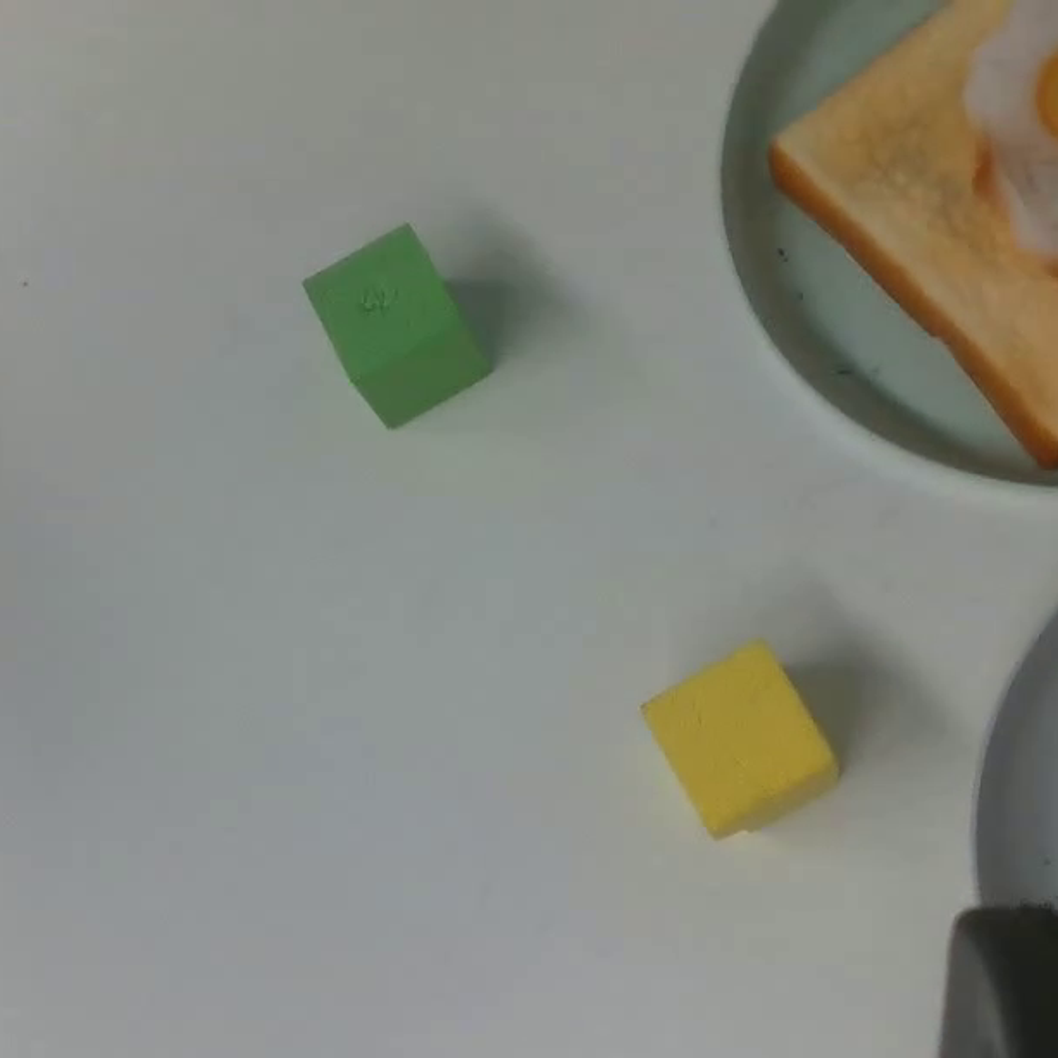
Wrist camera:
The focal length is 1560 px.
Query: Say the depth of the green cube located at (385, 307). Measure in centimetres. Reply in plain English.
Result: The distance from the camera to the green cube located at (385, 307) is 42.6 cm.
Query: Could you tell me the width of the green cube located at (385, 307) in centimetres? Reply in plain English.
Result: The green cube located at (385, 307) has a width of 3.4 cm.
